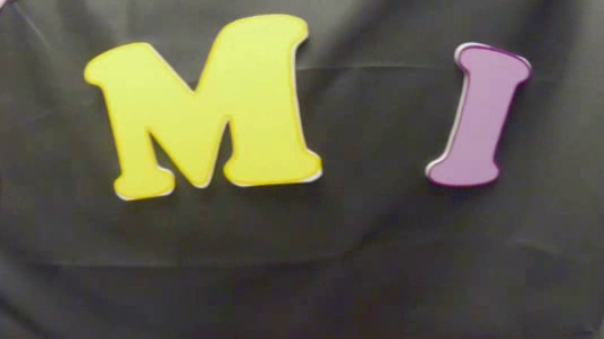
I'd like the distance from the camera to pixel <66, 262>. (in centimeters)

66.1cm.

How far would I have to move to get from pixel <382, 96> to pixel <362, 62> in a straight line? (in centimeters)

6.5cm.

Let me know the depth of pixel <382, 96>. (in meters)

0.521m.

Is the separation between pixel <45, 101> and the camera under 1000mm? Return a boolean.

True

